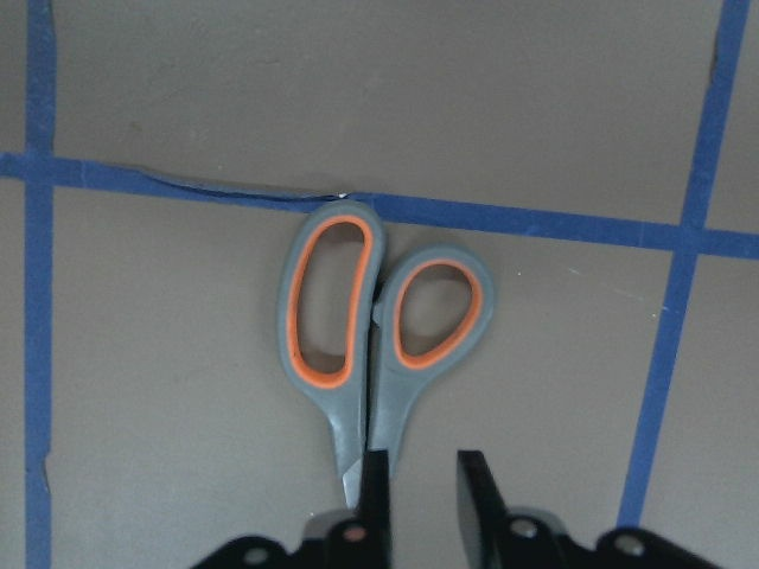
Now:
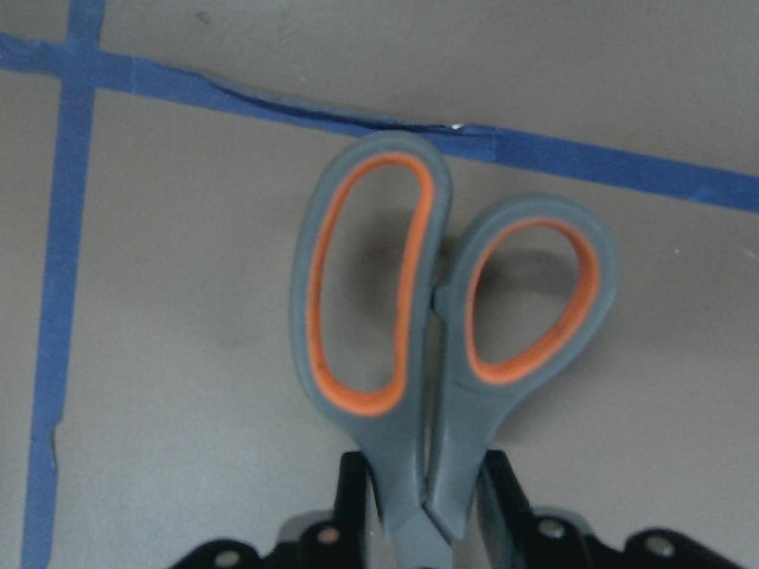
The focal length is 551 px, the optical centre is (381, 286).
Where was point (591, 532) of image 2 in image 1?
on the gripper
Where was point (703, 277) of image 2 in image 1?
[542, 291]
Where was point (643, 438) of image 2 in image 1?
[512, 416]
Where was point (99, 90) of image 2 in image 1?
[56, 188]
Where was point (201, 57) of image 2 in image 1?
[137, 156]
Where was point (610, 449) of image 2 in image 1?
[488, 428]
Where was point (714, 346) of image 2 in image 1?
[556, 342]
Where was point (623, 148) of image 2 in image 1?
[470, 201]
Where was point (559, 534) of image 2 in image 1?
on the gripper
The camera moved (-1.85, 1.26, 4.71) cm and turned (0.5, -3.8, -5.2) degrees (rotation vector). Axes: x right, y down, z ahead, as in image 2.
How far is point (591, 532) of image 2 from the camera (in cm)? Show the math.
Same point in image 1: it moves with the camera, so can't triangulate
Depth: about 12.1 cm
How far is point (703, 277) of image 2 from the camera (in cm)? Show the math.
Same point in image 1: (542, 291)
Lens distortion: small
Corrected for the turn = (542, 291) rotated by (-0.5, 3.8, 5.2) degrees = (581, 313)
Parallax in x = 581 - 703 = -122 px
Pixels from centre = 581 - 381 = 200 px
Depth = (focal length * move right - pixels from centre * move ahead) / parallax = (551 * (-1.85) - 200 * 4.71) / (-122) = (-1019.35 - 942) / (-122) = -1961.35 / (-122) = 16.1 cm
